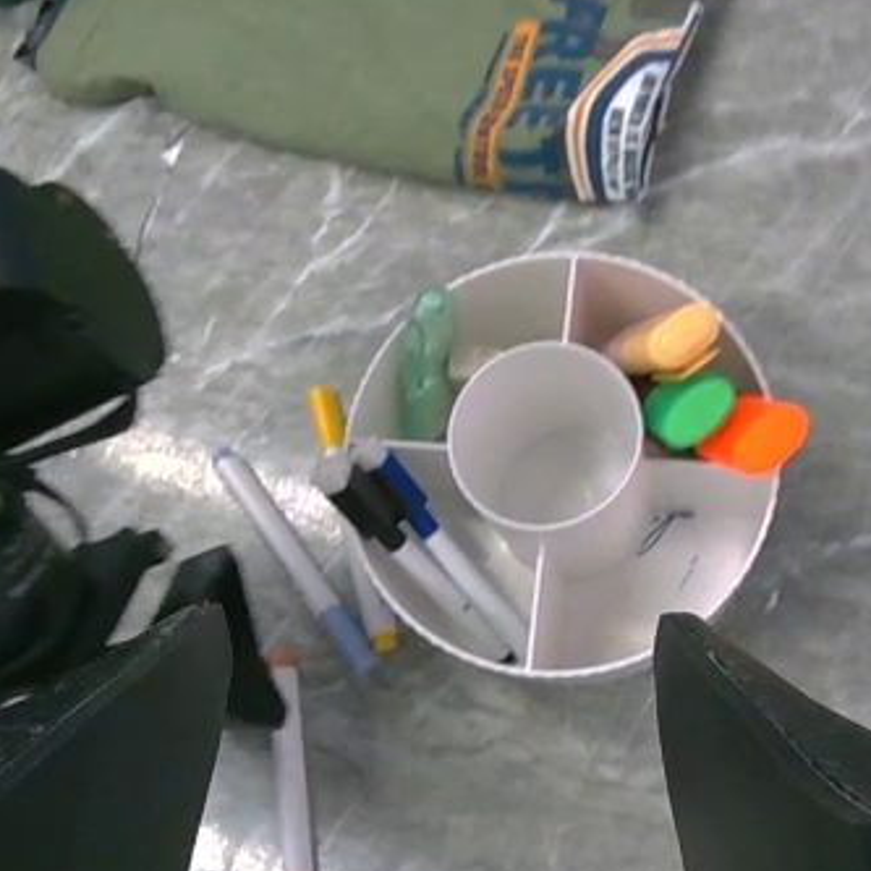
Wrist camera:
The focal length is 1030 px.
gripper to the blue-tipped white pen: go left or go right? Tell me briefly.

Looks like left.

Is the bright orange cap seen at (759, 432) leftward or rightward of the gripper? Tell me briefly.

Right, that's it.

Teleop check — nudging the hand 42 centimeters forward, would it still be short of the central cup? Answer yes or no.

No

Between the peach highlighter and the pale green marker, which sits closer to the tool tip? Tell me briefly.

Looks like the peach highlighter.

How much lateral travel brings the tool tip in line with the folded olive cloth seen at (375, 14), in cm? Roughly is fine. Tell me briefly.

Close to 5 centimeters to the left.

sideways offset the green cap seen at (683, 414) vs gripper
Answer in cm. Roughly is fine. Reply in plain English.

For the green cap seen at (683, 414): 7 centimeters to the right.

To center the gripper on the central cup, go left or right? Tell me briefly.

It's right for the central cup.

